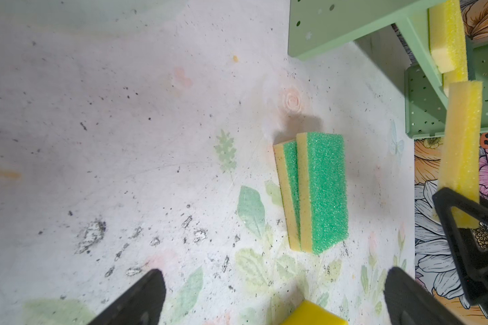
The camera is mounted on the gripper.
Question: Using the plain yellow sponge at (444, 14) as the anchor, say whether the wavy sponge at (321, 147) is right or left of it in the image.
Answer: Left

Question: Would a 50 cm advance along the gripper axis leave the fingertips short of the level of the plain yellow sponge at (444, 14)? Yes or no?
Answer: No

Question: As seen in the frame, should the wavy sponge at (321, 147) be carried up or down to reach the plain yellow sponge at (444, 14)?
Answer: Up

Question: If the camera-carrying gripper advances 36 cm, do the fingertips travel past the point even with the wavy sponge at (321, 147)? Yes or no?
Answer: Yes

